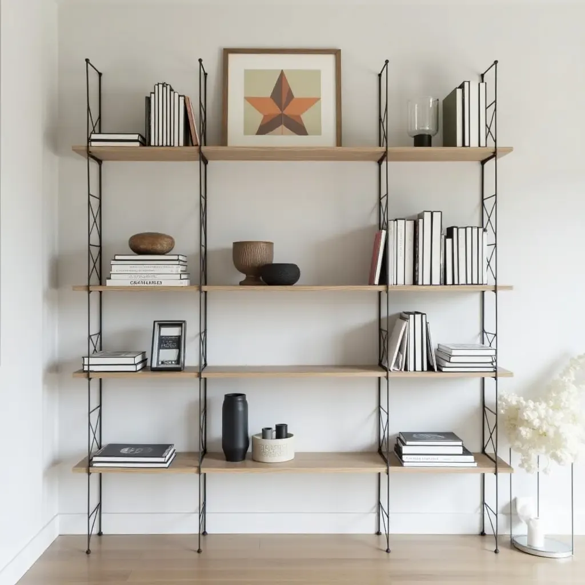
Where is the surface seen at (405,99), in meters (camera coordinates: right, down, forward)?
(0.57, -0.99, 2.97)

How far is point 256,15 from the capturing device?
296 cm

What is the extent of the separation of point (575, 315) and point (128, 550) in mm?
2493

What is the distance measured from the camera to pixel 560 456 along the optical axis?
2600mm

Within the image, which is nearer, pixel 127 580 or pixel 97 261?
pixel 127 580

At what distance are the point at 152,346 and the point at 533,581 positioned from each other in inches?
77.7

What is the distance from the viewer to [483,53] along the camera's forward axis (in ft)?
9.73

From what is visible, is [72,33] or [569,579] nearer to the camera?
[569,579]

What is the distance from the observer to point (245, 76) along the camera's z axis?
2959 mm

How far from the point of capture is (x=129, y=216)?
9.77 feet

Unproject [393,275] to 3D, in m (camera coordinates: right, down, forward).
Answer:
(0.47, -0.08, 2.72)

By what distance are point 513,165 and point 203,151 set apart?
1.56 meters

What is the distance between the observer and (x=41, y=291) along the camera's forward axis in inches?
110

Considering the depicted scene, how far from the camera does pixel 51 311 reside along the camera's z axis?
2.90 metres

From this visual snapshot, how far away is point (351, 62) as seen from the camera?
2971 mm

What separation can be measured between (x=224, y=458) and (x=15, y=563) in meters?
0.98

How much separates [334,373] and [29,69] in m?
1.96

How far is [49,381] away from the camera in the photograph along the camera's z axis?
2879mm

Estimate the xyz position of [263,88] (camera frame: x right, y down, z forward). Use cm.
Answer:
(-15, -103, 296)

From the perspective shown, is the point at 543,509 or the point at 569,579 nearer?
the point at 569,579

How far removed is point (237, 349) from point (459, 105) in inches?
62.9
